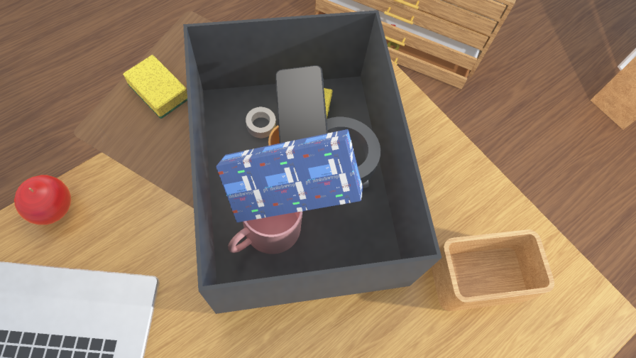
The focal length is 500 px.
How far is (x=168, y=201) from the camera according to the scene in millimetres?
807

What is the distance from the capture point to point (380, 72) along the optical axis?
790 millimetres

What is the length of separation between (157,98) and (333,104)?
305mm

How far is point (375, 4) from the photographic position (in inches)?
75.38

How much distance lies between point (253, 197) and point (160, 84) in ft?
1.073

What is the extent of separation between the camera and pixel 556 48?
213.9 centimetres

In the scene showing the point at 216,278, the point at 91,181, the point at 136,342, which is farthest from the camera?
the point at 91,181

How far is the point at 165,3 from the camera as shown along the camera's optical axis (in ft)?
6.884

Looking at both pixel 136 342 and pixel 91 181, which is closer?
pixel 136 342

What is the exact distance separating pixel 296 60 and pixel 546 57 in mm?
1649

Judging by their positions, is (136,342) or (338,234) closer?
(136,342)

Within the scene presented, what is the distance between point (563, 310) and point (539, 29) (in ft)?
5.718

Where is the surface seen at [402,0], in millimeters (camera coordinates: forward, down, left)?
(1805, -649, -306)

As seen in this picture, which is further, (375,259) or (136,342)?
(375,259)

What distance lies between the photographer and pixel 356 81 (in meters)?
0.923

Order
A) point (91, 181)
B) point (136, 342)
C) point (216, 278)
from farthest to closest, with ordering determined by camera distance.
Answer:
1. point (91, 181)
2. point (216, 278)
3. point (136, 342)

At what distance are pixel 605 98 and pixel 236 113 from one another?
169.9cm

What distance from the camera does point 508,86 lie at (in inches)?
80.37

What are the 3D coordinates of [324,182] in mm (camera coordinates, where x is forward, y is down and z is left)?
(639, 4, -9)

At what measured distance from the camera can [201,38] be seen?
0.768 metres

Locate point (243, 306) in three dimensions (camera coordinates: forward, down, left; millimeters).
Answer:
(720, 185, 107)

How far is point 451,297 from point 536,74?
1.654m

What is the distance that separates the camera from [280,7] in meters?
2.130
